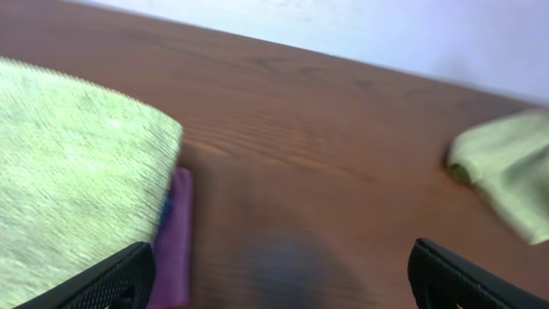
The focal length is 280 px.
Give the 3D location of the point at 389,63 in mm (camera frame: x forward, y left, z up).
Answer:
(625, -252, 206)

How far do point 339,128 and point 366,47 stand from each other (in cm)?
29.9

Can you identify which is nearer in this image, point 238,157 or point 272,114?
point 238,157

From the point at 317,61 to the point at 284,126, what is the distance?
0.24 meters

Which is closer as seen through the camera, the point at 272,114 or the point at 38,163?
the point at 38,163

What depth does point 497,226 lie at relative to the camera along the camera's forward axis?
32.4 cm

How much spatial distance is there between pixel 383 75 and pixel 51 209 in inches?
22.65

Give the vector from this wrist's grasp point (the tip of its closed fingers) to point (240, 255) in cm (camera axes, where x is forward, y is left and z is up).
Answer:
(14.4, 3.1, -5.2)

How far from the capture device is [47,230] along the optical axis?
13.8 centimetres

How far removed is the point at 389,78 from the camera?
0.57m

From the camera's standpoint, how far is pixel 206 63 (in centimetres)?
46.5

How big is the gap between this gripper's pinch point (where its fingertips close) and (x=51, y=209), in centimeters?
12.7

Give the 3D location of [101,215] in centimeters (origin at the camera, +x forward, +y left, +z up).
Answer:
(14.9, 9.5, -3.3)

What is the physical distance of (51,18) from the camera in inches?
18.74

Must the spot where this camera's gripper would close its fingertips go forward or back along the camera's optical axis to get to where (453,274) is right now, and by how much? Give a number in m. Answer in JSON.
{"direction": "back", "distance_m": 0.027}

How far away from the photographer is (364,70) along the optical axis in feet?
1.87

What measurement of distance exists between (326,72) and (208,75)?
223mm

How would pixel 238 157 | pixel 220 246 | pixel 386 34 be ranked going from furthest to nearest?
pixel 386 34 > pixel 238 157 > pixel 220 246

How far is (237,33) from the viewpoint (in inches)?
23.89

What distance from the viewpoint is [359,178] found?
338 millimetres

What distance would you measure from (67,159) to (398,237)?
0.29 meters

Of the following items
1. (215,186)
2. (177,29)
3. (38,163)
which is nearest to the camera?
(38,163)

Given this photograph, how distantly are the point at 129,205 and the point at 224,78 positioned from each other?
12.70 inches

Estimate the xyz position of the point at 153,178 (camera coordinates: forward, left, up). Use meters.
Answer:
(0.170, 0.076, -0.014)

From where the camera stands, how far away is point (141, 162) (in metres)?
0.17

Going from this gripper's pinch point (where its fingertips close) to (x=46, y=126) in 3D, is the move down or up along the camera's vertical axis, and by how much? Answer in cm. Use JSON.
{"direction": "up", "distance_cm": 5.0}
